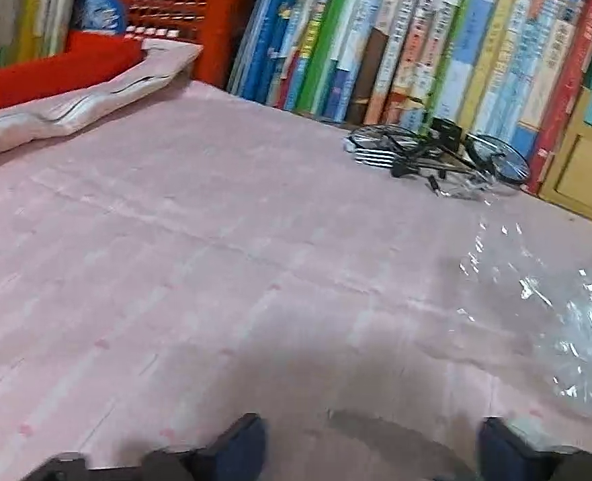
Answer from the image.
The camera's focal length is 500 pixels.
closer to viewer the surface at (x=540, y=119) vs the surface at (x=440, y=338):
The surface at (x=440, y=338)
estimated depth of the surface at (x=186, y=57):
0.493 m
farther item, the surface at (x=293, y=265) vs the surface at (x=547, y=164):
The surface at (x=547, y=164)
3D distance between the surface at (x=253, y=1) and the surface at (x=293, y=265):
0.373 m
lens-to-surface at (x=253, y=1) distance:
0.508 m
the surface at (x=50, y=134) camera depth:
0.336 m
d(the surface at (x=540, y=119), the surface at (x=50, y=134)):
0.466 m
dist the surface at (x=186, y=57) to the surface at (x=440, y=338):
0.401 m
